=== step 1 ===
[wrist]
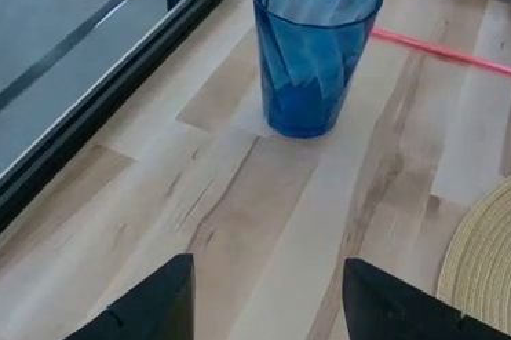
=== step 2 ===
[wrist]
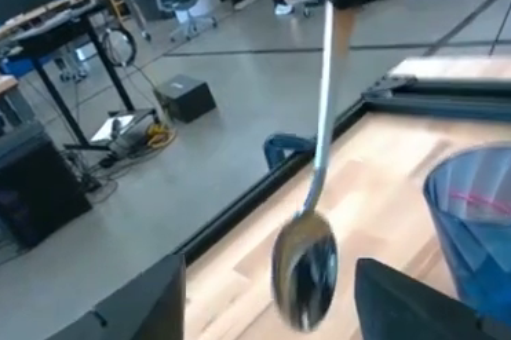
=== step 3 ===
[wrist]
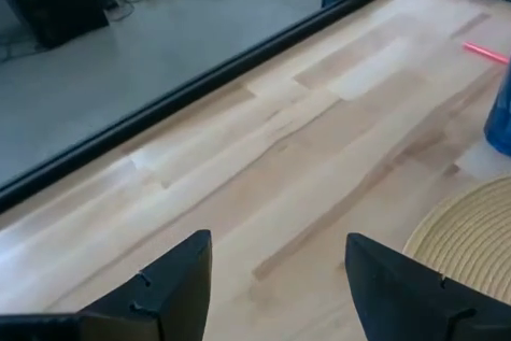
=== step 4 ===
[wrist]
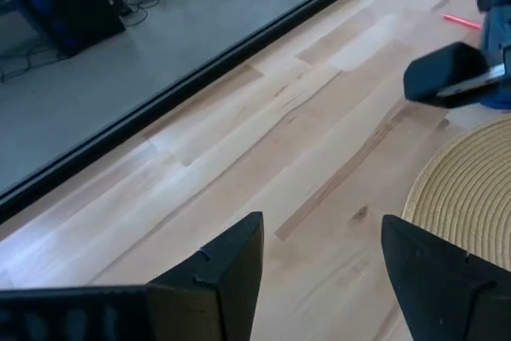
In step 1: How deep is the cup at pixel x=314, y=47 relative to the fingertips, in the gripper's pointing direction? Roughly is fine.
23 cm
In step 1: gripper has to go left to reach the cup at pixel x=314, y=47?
no
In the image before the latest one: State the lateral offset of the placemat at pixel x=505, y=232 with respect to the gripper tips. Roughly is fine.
right by 21 cm
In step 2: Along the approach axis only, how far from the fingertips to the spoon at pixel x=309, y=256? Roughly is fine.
5 cm
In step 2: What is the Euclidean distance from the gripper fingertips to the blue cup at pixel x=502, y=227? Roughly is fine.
22 cm
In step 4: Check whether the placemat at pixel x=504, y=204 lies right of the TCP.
yes
